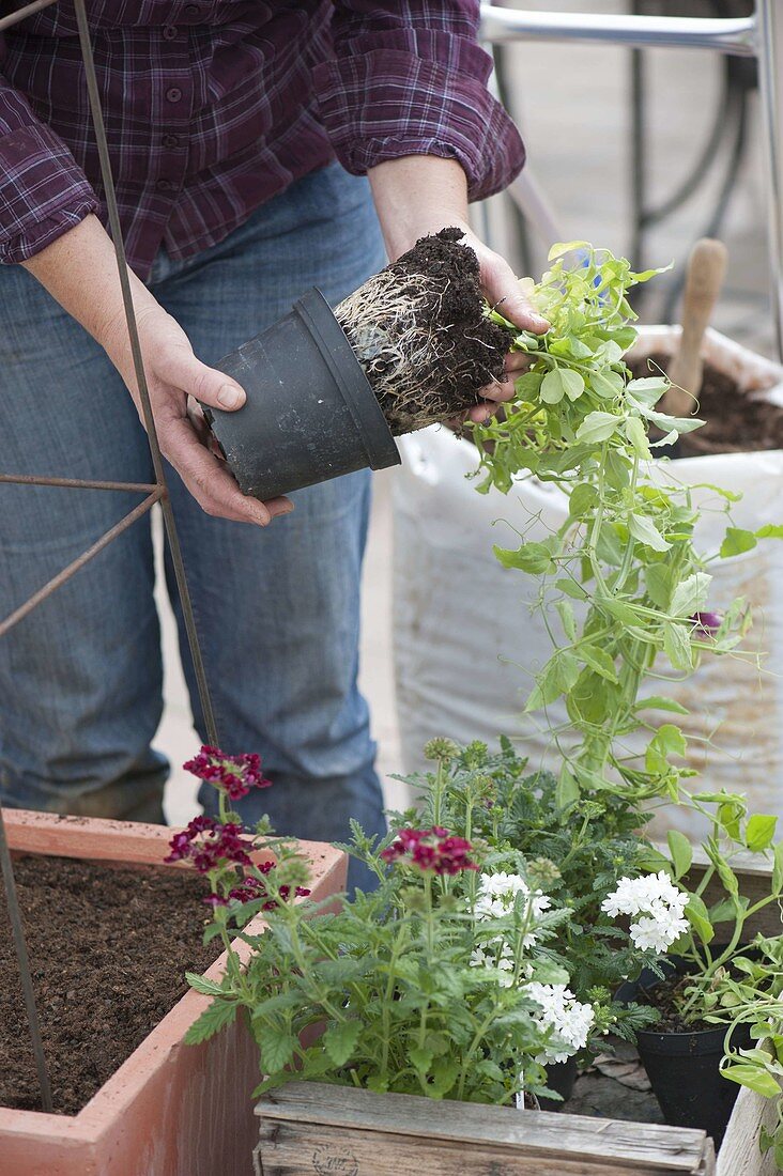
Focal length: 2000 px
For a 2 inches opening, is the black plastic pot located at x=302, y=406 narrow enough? No.
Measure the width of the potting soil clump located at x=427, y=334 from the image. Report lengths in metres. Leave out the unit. 0.116
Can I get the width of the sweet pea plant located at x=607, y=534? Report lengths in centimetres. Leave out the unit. 18.0
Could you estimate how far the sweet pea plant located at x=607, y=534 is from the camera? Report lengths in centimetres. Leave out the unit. 128.2
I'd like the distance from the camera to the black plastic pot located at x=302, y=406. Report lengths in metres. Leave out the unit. 1.235
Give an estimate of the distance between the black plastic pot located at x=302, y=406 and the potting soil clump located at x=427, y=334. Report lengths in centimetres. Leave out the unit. 8.9
